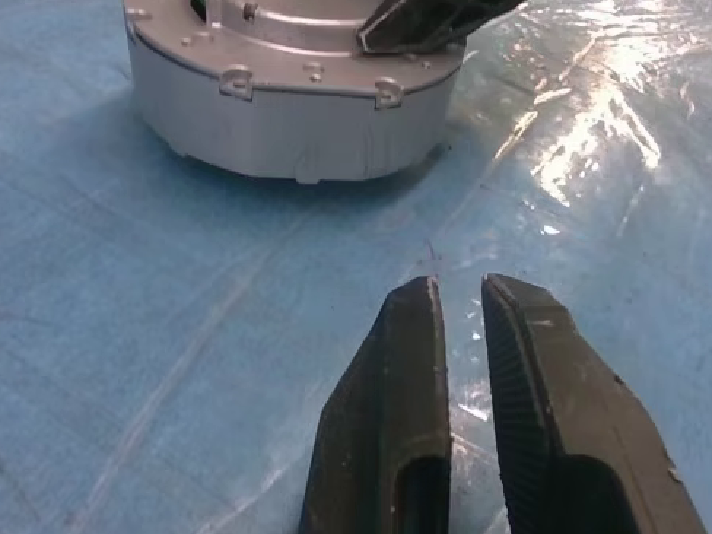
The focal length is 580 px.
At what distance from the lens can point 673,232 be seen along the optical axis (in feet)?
0.589

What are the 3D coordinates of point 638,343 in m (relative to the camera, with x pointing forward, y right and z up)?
(0.143, 0.073, -0.020)

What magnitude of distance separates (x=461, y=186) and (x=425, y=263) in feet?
0.131

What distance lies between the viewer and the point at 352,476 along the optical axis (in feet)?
0.199

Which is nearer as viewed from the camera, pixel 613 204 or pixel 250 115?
pixel 250 115

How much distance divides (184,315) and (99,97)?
95 millimetres

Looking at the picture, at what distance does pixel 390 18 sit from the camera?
0.137 m

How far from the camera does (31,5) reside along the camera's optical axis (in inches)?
8.80

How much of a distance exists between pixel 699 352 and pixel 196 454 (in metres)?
0.125

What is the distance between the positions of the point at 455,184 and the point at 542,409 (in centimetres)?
12.4

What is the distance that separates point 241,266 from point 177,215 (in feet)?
0.079

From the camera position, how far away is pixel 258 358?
0.410 ft

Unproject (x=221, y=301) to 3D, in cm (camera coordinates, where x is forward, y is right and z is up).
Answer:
(13.5, -3.1, -0.8)

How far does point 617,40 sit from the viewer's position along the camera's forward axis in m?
0.296

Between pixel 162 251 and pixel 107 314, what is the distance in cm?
2.2

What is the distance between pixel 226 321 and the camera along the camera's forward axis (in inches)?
5.15

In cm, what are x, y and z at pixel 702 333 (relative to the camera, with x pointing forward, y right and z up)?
(14.9, 9.5, -1.8)

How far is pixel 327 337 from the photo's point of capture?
13.1cm

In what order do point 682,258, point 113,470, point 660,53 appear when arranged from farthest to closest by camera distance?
point 660,53, point 682,258, point 113,470

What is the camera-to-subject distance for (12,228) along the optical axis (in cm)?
14.1

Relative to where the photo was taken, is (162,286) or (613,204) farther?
(613,204)

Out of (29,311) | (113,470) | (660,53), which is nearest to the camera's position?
(113,470)

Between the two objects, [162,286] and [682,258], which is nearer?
[162,286]
